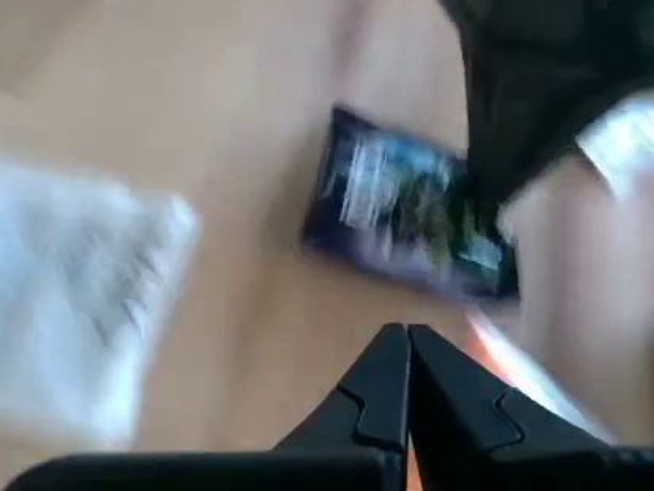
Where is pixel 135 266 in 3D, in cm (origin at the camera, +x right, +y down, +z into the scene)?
(-5.3, 0.6, 14.7)

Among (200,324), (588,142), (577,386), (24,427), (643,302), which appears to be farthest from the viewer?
(588,142)

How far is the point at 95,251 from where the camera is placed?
146 mm

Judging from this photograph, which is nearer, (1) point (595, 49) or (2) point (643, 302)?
(1) point (595, 49)

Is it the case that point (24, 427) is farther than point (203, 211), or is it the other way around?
point (203, 211)

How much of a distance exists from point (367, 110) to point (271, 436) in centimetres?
12.2

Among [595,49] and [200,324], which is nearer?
[595,49]

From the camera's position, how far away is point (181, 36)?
187 mm

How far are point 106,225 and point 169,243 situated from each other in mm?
18

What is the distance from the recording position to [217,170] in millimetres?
168

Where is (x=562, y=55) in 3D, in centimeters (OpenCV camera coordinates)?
(6.0, -4.9, 12.7)

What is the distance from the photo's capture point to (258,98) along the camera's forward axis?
0.185 m

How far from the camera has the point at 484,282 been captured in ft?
0.562

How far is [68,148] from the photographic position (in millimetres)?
158

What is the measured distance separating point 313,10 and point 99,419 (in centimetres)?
16.9

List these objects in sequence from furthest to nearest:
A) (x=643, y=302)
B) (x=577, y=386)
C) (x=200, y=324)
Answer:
(x=643, y=302), (x=577, y=386), (x=200, y=324)

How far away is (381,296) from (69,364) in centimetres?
8.9

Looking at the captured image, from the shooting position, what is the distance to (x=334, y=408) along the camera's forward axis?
0.221 ft

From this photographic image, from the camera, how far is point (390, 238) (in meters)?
0.168

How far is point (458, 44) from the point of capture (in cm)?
22.7

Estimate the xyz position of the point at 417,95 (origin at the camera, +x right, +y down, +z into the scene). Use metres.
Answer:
(0.037, -0.061, 0.206)

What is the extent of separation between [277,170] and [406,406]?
0.389 feet

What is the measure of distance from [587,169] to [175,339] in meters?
0.181
